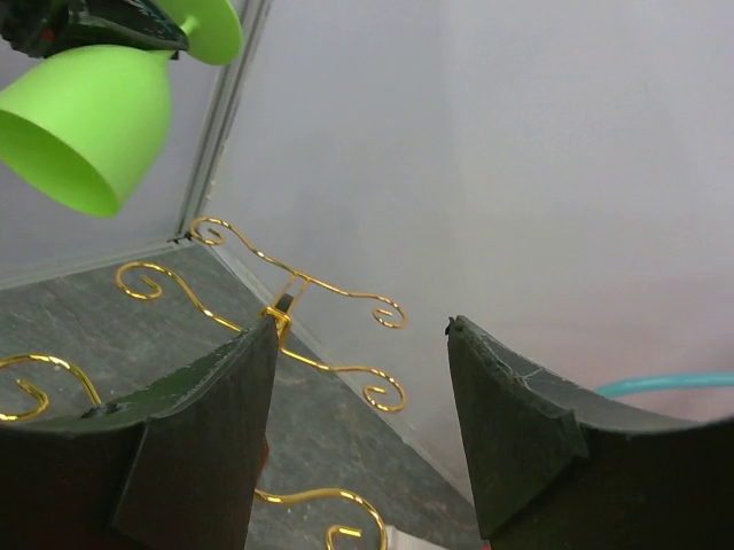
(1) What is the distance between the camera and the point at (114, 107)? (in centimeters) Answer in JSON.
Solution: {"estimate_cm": 24.9}
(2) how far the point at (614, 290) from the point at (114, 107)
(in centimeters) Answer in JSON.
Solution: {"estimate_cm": 50.4}
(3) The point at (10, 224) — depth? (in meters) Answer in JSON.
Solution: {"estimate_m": 0.624}
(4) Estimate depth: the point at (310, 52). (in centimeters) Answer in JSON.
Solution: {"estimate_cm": 65.9}
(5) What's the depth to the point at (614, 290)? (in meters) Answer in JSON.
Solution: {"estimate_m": 0.502}
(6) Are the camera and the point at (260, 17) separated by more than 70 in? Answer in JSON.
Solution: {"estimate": false}
